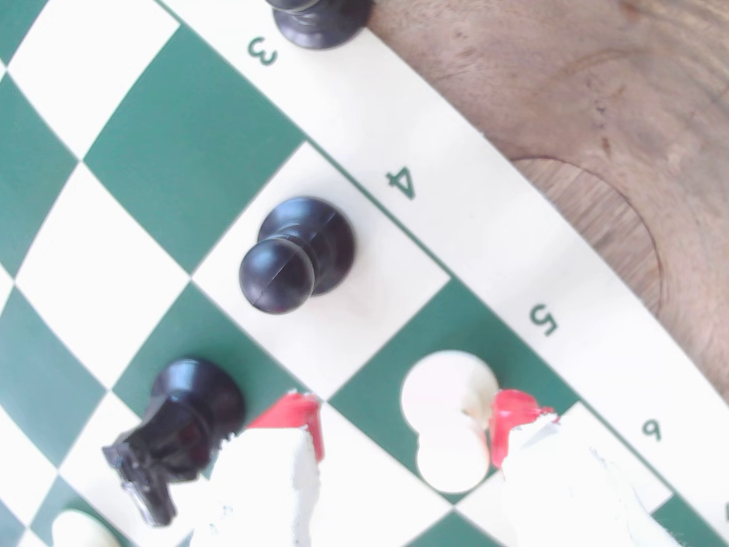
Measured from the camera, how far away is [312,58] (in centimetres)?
10.9

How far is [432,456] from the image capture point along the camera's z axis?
4.09 inches

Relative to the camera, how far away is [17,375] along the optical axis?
0.13 meters

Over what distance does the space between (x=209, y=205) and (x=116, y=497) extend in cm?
8.1

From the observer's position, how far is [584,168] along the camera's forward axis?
0.11 meters

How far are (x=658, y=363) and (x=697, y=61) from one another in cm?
6.3

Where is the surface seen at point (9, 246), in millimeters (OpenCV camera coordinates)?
(-88, -7, 126)

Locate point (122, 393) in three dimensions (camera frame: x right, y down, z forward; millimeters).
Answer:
(-57, 27, 130)

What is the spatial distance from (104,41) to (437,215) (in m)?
0.08

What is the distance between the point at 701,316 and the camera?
0.11 m

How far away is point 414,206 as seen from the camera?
0.372ft

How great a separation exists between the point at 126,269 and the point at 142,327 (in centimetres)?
1.3

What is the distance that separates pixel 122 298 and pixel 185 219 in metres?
0.02

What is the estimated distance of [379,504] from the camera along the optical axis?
0.424 ft

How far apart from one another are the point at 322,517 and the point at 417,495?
23mm

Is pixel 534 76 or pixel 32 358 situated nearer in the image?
pixel 534 76

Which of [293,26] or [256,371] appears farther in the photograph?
[256,371]

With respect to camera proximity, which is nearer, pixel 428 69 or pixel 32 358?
pixel 428 69

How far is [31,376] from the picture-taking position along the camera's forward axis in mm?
134

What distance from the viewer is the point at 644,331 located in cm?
11.3

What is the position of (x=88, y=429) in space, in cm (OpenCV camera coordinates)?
(-7.0, 3.8, 13.5)
